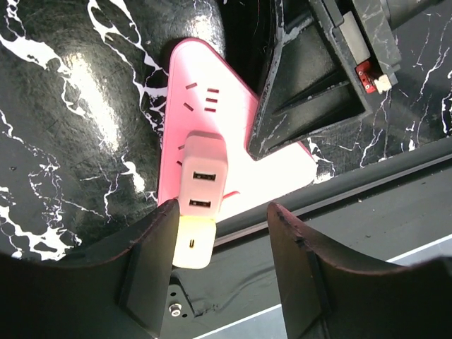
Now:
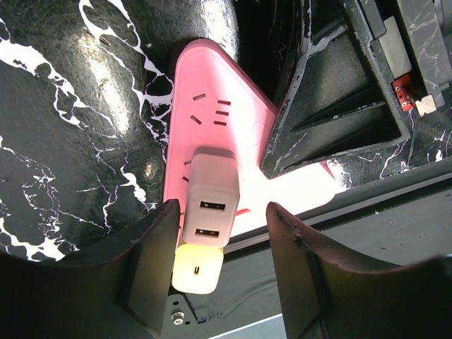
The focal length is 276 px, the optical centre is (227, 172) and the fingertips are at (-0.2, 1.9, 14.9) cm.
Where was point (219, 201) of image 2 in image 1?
[210, 172]
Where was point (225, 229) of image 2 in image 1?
[216, 199]
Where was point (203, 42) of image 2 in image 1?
[195, 38]
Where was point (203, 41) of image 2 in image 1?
[196, 38]
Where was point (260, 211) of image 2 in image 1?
[249, 194]
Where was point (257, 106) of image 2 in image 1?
[242, 93]
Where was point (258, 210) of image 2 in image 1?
[246, 192]
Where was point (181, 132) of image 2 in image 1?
[176, 119]
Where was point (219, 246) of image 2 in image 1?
[211, 216]
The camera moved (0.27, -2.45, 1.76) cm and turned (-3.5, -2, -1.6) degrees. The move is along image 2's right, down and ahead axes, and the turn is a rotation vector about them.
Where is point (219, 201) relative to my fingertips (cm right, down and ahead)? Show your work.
Match in image 1: (210, 172)
Lens distortion: small
With the camera's turn undone = (210, 172) rotated by (3.5, 2, 1.6) degrees = (220, 155)
Shift in y = 155 - 201 = -46 px
Pixels from centre = 155 - 172 = -17 px
Depth = (focal length × move down - pixels from centre × move ahead) / shift = (276 × (-2.45) - (-17) × 1.76) / (-46) = (-676.2 - (-29.92)) / (-46) = -646.28 / (-46) = 14.0 cm
Right of the camera = (x - centre x) × depth / focal length = (219 - 227) × 14.0 / 276 = -0.4 cm
Down from the camera = (y - centre y) × depth / focal length = (201 - 172) × 14.0 / 276 = 1.5 cm
Offset = (right, down, depth) - fingertips = (-0.4, 1.5, 14.0) - (-0.2, 1.9, 14.9) = (-0.2, -0.4, -0.9) cm
Between the fingers? yes
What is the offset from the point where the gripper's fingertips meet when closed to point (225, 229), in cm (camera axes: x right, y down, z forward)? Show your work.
Match in image 1: (216, 199)
Lens distortion: small
With the camera's turn undone = (216, 199) rotated by (3.5, 2, 1.6) degrees = (225, 182)
Shift in y = 182 - 229 = -47 px
Pixels from centre = 182 - 172 = 10 px
Depth = (focal length × move down - pixels from centre × move ahead) / shift = (276 × (-2.45) - 10 × 1.76) / (-47) = (-676.2 - 17.6) / (-47) = -693.8 / (-47) = 14.8 cm
Right of the camera = (x - centre x) × depth / focal length = (225 - 227) × 14.8 / 276 = -0.1 cm
Down from the camera = (y - centre y) × depth / focal length = (229 - 172) × 14.8 / 276 = 3.1 cm
Offset = (right, down, depth) - fingertips = (-0.1, 3.1, 14.8) - (-0.2, 1.9, 14.9) = (0.1, 1.2, -0.1) cm
Between the fingers? yes
